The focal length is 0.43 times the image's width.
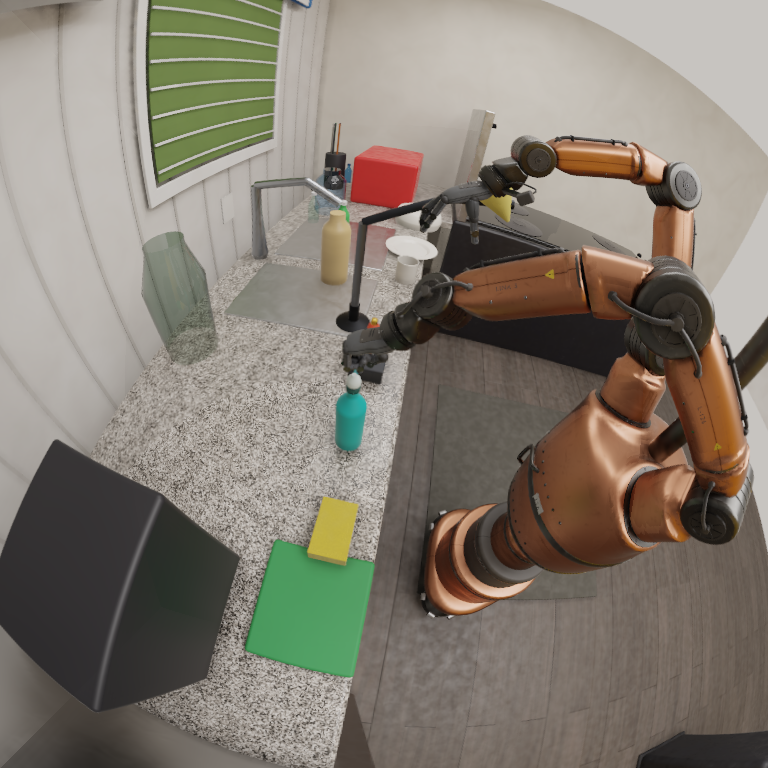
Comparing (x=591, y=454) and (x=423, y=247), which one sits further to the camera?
(x=423, y=247)

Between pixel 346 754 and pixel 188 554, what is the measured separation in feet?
2.123

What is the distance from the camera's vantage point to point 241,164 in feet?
4.961

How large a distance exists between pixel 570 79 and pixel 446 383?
111.05 inches

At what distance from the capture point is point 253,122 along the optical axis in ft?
4.535

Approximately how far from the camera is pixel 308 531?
65.7 centimetres

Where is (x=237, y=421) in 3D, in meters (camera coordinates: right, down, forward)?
(-0.385, 0.099, 0.806)

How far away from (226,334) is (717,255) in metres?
4.684

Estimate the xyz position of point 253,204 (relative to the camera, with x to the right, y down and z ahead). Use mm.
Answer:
(-531, -730, 1133)

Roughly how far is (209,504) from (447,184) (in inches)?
118.33

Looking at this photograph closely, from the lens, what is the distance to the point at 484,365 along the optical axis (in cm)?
244.1

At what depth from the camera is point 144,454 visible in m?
0.691

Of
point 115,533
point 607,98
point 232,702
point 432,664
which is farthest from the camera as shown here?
point 607,98

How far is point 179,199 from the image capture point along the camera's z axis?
1138 mm

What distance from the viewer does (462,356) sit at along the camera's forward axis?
2470 mm

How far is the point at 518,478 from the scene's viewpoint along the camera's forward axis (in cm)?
74.0

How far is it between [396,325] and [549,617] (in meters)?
1.785

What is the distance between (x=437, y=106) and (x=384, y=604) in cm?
345.6

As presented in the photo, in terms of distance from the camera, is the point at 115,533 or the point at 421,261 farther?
the point at 421,261

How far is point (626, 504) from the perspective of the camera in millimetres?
441

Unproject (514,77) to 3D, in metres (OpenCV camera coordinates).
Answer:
(1.058, -2.485, 1.697)

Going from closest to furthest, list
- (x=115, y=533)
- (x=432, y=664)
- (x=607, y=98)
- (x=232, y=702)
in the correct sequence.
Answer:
(x=115, y=533) → (x=232, y=702) → (x=432, y=664) → (x=607, y=98)

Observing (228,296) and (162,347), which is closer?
(162,347)
